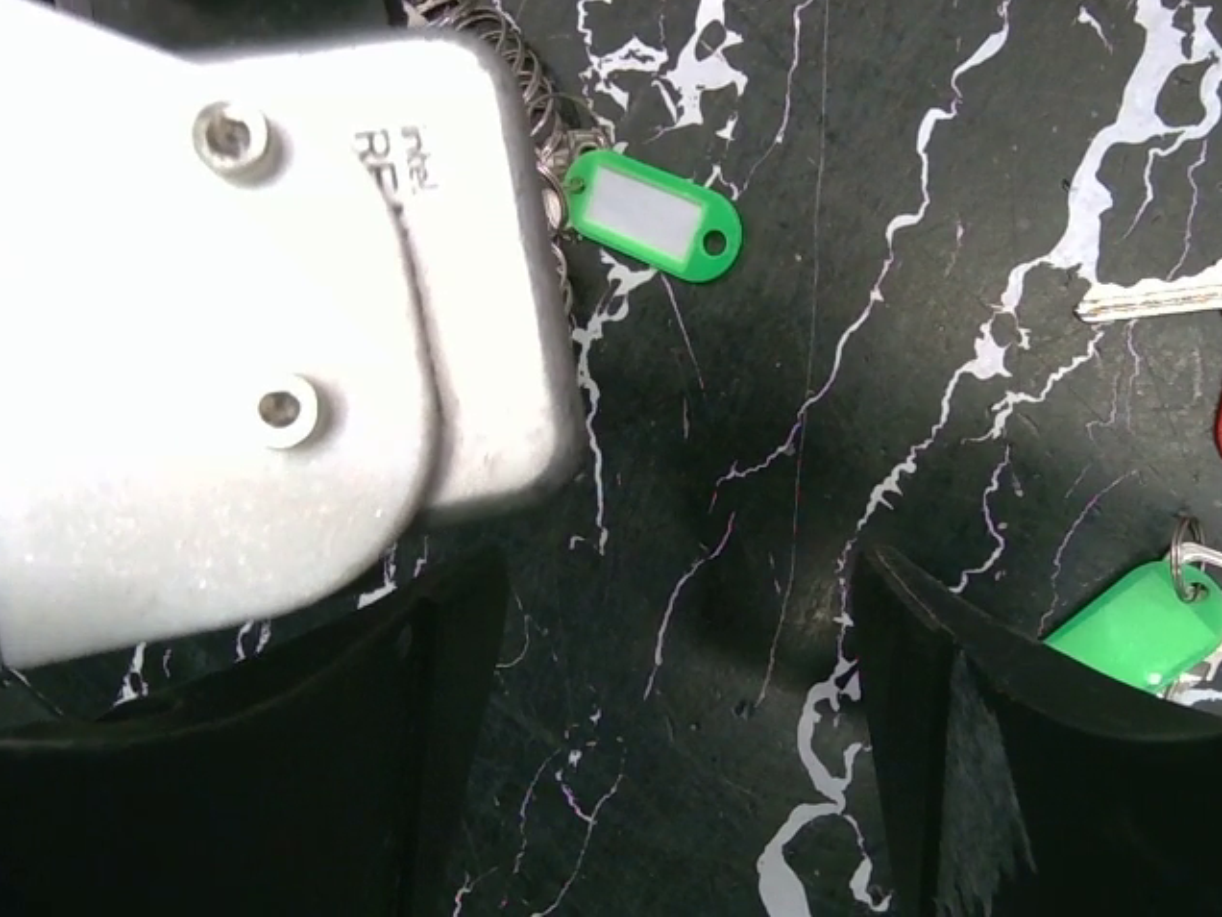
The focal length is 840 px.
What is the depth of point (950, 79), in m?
0.18
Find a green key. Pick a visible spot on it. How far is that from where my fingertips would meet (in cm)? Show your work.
Where the fingertips would meet: pixel (674, 563), depth ~ 14.9 cm
Green key: pixel (1144, 637), depth ~ 17.2 cm
Forward = object depth - fingertip depth = 17.2 - 14.9 = 2.3 cm
Right of the fingertips ~ 9.6 cm
Down from the fingertips ~ 1.8 cm
Distance = sqrt(forward**2 + right**2 + down**2) = sqrt(2.3**2 + 9.6**2 + 1.8**2) = 10.0 cm
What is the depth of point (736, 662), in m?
0.21
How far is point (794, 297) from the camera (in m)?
0.20
